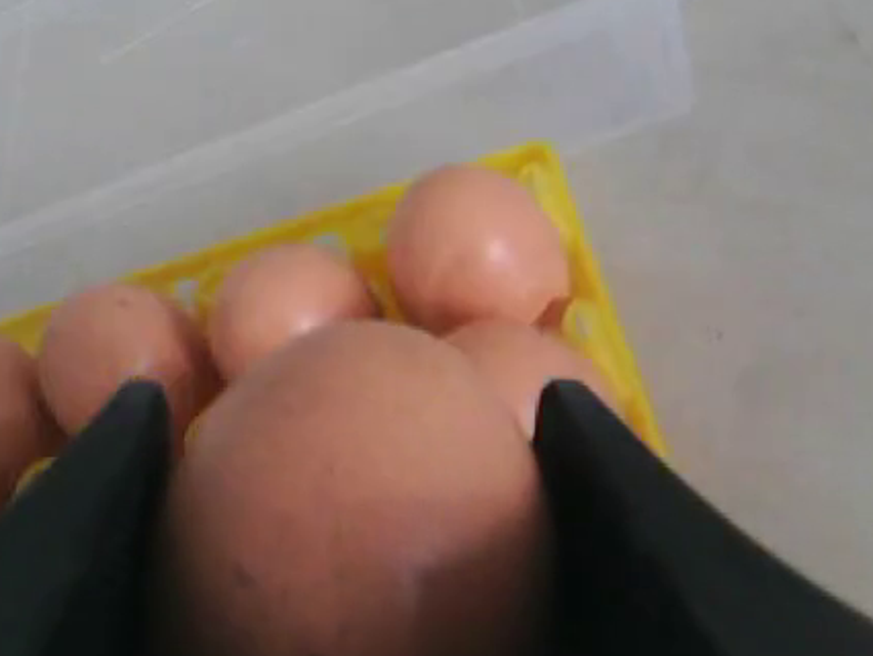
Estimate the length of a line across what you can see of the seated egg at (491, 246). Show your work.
Actual span ~ 4.0 cm
Edges: (388, 251), (560, 244)
Span in the image = sqrt((560 - 388)**2 + (251 - 244)**2) = 172 px
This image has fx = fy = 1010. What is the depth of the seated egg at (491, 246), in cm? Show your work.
Distance from the camera = focal length * actual span / span in the image = 1010 * 4.0 / 172 = 23.5 cm
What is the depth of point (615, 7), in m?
0.27
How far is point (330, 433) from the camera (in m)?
0.09
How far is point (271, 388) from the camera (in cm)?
9.9
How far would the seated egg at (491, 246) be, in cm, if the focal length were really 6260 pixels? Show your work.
Distance from the camera = focal length * actual span / span in the image = 6260 * 4.0 / 172 = 145.6 cm
